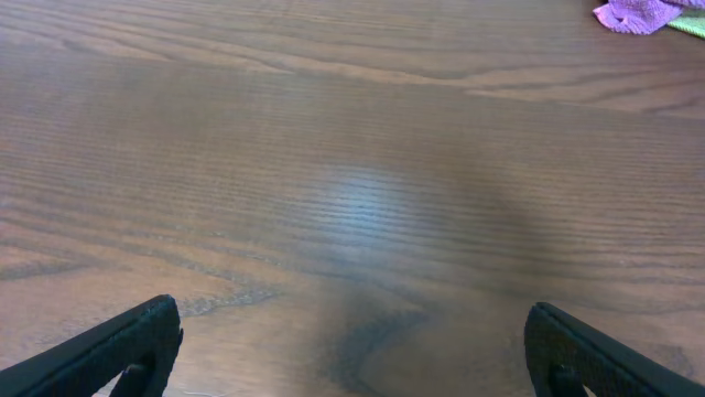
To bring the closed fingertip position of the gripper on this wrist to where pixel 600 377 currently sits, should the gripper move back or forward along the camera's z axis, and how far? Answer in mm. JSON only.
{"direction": "back", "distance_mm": 27}

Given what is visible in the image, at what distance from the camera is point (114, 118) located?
0.855ft

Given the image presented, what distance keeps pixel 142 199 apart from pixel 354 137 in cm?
14.5

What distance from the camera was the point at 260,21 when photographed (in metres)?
0.329

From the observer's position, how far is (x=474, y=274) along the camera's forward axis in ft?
0.670

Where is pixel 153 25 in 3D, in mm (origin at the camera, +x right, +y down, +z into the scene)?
(-178, -155, 321)

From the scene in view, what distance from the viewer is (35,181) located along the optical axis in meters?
0.230

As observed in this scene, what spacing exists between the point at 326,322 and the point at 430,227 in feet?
0.274

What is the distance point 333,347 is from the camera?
0.595 feet

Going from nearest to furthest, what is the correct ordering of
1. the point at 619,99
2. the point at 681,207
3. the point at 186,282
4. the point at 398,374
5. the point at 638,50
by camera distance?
the point at 398,374 → the point at 186,282 → the point at 681,207 → the point at 619,99 → the point at 638,50

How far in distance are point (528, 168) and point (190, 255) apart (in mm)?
226

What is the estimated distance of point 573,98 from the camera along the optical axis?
0.285 m

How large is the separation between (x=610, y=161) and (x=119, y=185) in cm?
33.6

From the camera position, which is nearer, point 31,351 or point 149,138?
point 31,351

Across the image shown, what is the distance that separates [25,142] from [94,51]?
4.00 inches

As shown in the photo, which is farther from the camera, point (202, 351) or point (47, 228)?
point (47, 228)

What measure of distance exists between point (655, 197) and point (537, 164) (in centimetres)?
7.8

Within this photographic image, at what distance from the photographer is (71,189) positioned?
0.228m

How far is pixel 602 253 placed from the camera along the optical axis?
0.213 metres

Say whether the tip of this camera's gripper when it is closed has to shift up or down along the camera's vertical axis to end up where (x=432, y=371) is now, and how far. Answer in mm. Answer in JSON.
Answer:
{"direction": "down", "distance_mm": 52}

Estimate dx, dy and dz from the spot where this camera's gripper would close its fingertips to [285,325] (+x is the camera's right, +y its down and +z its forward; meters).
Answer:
(-0.033, 0.033, 0.092)

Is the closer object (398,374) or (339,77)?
(398,374)

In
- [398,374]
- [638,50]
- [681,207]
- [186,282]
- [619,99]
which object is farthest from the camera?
[638,50]

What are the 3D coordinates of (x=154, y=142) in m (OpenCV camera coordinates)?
(-0.137, -0.038, 0.249)

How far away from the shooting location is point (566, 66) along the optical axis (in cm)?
30.6

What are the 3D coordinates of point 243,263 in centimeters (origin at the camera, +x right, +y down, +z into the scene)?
(-6.0, 3.8, 20.5)

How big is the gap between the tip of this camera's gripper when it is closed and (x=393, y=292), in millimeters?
107
